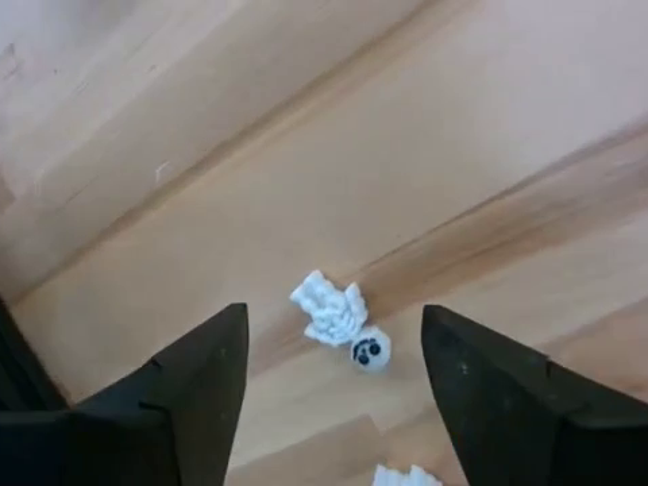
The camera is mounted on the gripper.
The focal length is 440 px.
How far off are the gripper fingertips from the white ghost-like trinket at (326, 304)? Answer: 3.1 cm
